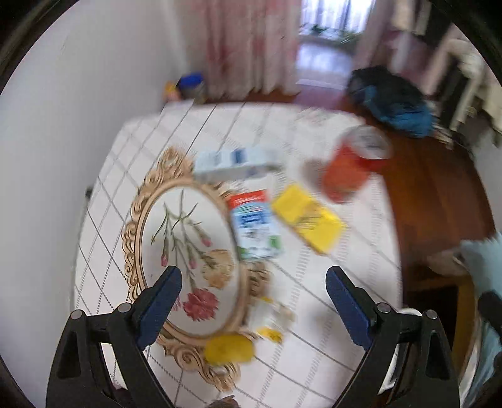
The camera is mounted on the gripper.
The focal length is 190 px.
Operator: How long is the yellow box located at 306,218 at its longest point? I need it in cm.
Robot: Estimated 10.8 centimetres.
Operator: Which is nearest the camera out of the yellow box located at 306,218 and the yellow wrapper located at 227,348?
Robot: The yellow wrapper is the nearer one.
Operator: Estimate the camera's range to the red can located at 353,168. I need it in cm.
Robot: Close to 20.5 centimetres.
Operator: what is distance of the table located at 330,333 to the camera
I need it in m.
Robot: It's 0.207 metres away.
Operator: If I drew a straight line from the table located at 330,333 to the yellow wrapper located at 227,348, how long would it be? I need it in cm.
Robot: I get 13.5 centimetres.
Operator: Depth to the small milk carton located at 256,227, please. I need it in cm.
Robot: Close to 23.3 centimetres.
